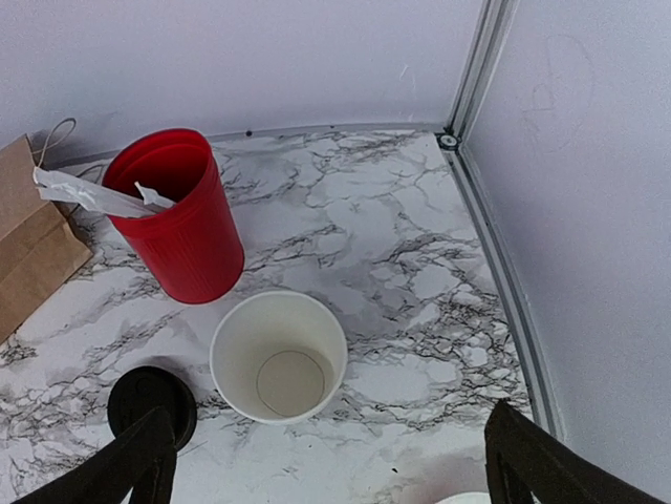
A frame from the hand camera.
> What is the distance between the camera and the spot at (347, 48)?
0.443 m.
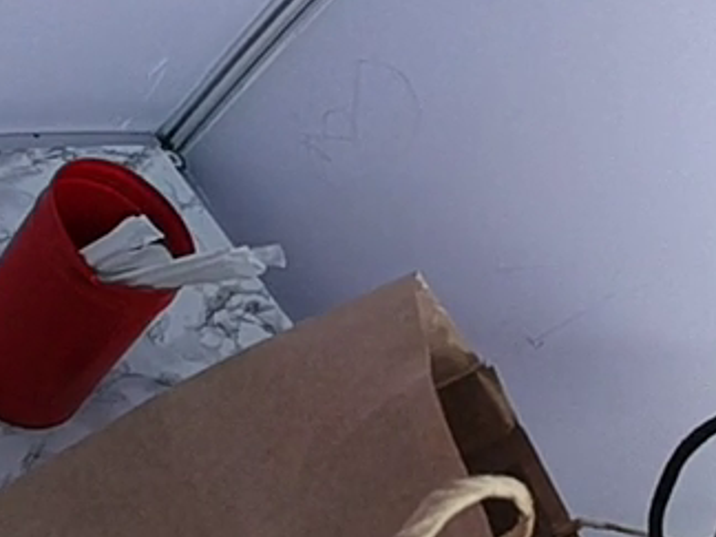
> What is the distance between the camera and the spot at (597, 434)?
0.729 m.
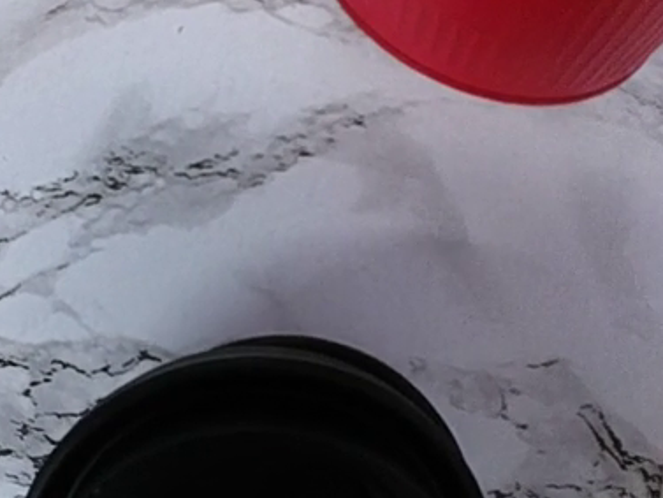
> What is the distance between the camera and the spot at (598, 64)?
0.128 m.
